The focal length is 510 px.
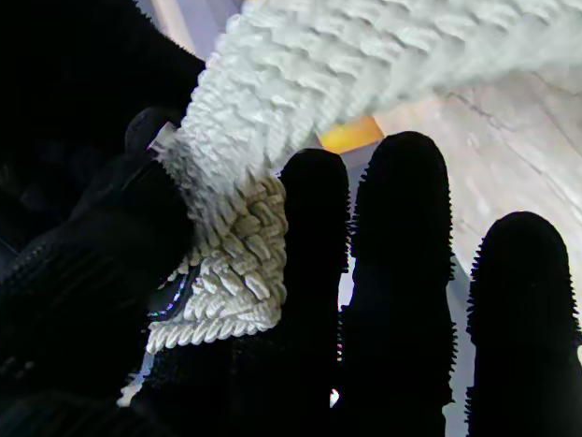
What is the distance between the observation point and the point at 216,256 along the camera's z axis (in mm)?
93

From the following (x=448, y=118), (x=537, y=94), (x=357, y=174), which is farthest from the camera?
(x=357, y=174)

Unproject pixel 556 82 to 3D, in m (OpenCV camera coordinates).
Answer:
(0.116, -0.059, 0.234)

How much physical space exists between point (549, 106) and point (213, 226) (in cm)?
21.0

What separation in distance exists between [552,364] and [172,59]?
158 mm

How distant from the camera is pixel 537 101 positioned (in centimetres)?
25.5

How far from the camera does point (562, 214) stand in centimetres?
27.4

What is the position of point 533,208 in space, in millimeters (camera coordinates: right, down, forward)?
(138, -6, 303)

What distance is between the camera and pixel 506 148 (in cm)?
30.2

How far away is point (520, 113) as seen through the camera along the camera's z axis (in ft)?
0.900

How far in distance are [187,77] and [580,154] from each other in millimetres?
177

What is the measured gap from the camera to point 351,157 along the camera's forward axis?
54.3cm

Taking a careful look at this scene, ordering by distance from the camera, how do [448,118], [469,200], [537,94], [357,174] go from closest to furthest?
[537,94] → [448,118] → [469,200] → [357,174]

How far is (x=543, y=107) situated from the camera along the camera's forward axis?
0.823 feet

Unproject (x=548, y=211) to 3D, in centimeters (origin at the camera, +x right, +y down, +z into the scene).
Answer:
(14.0, -0.3, 28.8)

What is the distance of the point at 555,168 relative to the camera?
264mm

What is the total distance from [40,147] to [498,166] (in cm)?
26.1

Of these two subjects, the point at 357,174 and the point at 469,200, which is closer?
the point at 469,200

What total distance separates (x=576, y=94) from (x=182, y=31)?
525 mm

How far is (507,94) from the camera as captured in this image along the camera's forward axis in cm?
27.8

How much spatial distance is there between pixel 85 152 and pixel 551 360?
159 mm
